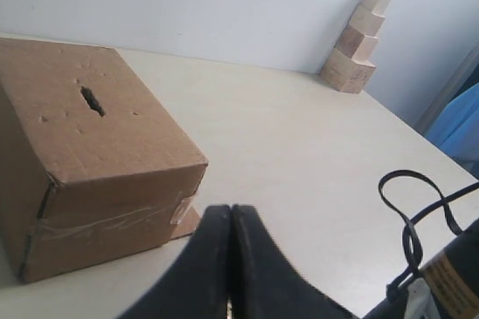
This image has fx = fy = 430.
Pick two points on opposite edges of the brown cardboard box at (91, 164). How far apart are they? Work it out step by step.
Actual span: about 21.2 cm
Edge pixels: (50, 43), (123, 256)
Span in pixels = sqrt((123 - 50)^2 + (256 - 43)^2) = 225 px
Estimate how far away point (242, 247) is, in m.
0.092
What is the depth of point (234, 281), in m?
0.097
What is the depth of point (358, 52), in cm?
100.6
